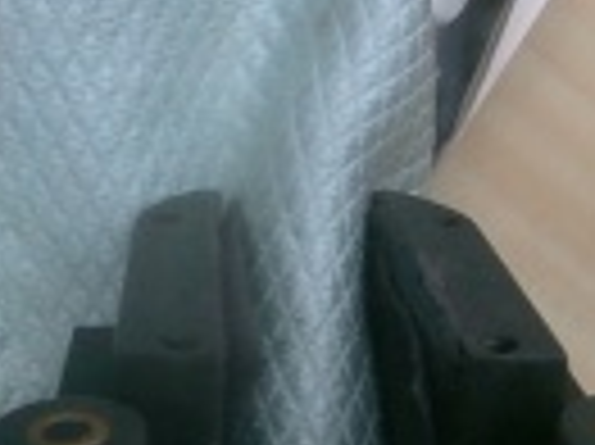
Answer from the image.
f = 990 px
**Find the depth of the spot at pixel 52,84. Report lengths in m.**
The camera is 0.098 m from the spot at pixel 52,84.

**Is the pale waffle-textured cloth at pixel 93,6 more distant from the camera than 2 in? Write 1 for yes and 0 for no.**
1

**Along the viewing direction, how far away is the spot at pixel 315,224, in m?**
Close to 0.091 m.

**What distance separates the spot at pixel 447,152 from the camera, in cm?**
14.2 cm, roughly.

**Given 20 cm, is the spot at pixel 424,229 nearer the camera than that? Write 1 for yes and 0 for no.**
1

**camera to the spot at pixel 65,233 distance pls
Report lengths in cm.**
Roughly 9.5 cm.

